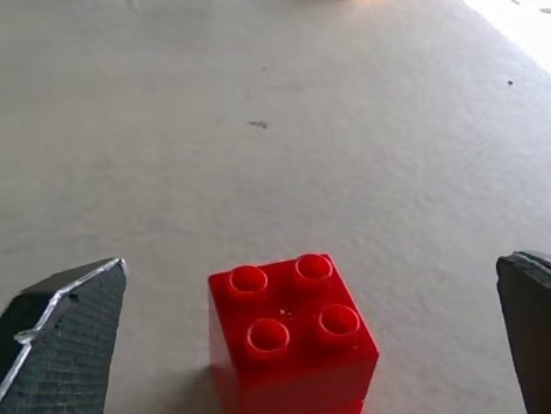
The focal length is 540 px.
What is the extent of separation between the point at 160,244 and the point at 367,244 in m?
0.072

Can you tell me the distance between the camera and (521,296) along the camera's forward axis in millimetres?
91

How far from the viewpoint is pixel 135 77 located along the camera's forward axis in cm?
27.1

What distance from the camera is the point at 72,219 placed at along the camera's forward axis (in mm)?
195

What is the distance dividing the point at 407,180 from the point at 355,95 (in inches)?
2.62

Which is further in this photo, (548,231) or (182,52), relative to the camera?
(182,52)

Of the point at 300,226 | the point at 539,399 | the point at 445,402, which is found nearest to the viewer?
the point at 539,399

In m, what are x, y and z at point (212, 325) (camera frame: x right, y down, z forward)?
(-0.016, 0.029, 0.136)

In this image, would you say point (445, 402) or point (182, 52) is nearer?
point (445, 402)

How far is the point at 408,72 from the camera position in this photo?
0.952 feet

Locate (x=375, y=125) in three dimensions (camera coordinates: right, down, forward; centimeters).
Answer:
(4.5, -3.7, 24.9)

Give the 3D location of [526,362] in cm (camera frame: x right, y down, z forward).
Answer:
(4.1, 2.5, 8.9)

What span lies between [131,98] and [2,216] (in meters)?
0.087

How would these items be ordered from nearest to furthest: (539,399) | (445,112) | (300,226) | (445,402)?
(539,399)
(445,402)
(300,226)
(445,112)

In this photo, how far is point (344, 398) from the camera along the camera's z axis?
0.410 feet

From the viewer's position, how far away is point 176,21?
1.051 feet

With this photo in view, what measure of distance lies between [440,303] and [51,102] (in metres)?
0.190

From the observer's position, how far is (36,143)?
0.228m

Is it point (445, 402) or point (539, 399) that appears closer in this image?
point (539, 399)

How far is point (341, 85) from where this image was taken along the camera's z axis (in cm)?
27.5

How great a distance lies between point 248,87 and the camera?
26.9 centimetres

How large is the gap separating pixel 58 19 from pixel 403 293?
0.255 metres

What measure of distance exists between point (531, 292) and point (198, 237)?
12.4cm
